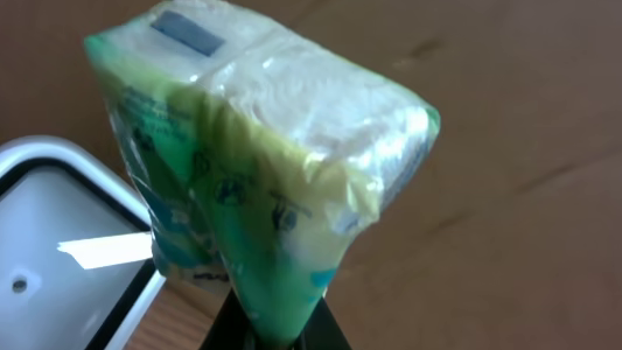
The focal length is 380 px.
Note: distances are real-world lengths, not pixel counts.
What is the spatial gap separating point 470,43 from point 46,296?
19.6 centimetres

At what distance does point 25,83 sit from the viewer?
7.43 inches

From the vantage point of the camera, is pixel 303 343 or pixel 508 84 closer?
pixel 303 343

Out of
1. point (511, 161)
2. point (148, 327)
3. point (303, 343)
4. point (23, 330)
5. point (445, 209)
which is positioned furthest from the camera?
point (148, 327)

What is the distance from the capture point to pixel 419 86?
0.573 feet

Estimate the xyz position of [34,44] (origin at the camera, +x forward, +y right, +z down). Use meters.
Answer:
(0.176, -0.138, -0.065)

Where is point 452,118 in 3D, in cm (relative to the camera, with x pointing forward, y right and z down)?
(18.3, 6.7, -2.7)

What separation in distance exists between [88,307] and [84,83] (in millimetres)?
112

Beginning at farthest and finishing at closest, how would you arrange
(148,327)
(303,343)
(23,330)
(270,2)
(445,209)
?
1. (148,327)
2. (445,209)
3. (270,2)
4. (23,330)
5. (303,343)

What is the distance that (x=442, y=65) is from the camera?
0.17 m

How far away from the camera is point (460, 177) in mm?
202

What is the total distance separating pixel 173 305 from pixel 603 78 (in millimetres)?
275

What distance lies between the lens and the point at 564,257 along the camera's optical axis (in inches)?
9.04

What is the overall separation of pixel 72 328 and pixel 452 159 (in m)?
0.18

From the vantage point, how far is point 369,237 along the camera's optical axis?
233 mm

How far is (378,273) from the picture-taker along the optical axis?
0.25 m

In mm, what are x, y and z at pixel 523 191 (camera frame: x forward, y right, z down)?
(205, 111, 9)

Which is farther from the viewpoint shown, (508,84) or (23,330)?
(508,84)

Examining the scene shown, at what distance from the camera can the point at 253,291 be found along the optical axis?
0.235ft

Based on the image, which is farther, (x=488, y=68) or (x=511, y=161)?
(x=511, y=161)

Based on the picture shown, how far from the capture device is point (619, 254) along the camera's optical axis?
226 millimetres

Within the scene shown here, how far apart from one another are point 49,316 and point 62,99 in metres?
0.12

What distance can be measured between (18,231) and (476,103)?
198 mm
